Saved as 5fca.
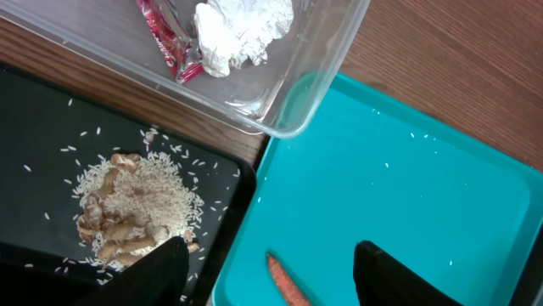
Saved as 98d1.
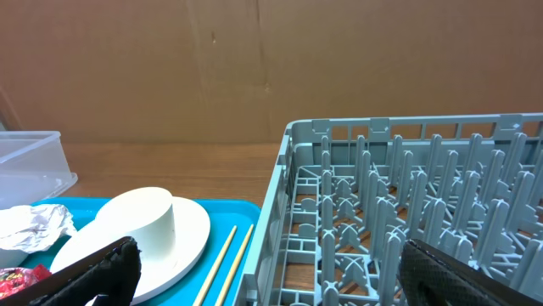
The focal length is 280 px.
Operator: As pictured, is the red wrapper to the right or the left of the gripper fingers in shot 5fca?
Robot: Left
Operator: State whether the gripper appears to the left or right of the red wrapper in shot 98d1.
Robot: Right
